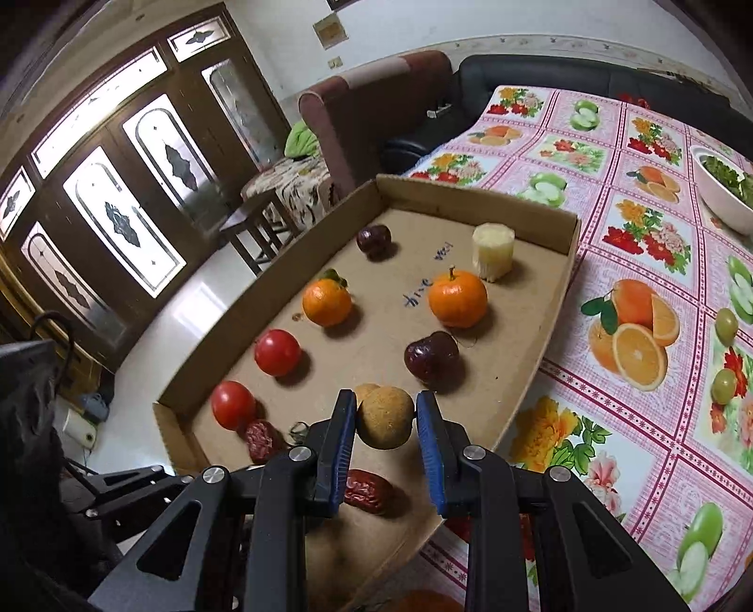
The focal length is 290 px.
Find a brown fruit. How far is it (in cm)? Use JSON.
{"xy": [385, 413], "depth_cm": 11.5}
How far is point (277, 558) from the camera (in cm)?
4.2
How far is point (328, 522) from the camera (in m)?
0.13
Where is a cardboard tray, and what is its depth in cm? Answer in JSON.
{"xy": [432, 220], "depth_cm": 25.7}
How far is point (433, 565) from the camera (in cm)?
10.6
